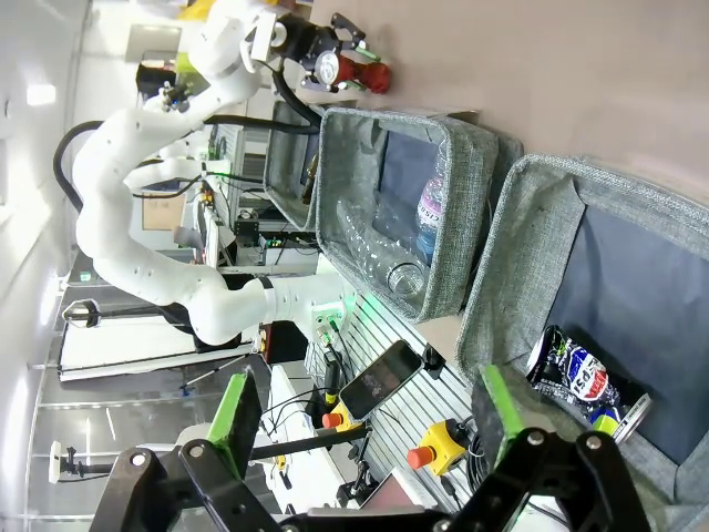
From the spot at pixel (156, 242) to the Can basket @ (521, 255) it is 5.1 metres.
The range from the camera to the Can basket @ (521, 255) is 0.4 metres.
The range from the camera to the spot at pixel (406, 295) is 0.5 metres.
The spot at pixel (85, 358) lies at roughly 3.1 metres from the camera.
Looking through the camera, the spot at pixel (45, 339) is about 3.3 metres away.
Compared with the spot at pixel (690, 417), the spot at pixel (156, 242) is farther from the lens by 4.5 metres.
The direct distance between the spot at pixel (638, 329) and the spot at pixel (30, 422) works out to 4.1 metres.
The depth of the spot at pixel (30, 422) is 2.6 metres.
